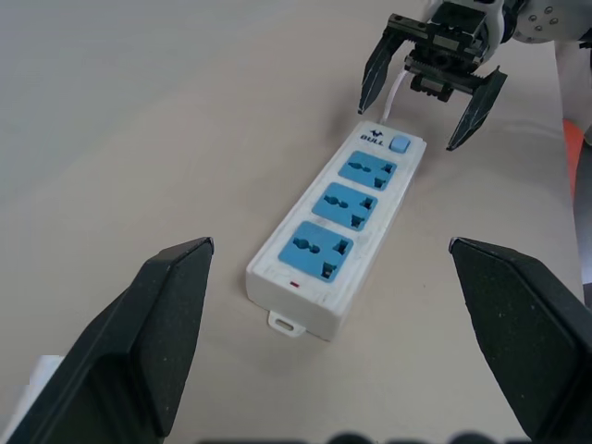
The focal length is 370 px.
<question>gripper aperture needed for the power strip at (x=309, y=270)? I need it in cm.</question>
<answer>Roughly 5.8 centimetres.</answer>
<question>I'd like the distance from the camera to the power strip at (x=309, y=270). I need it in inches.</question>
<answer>Roughly 7.7 inches.</answer>
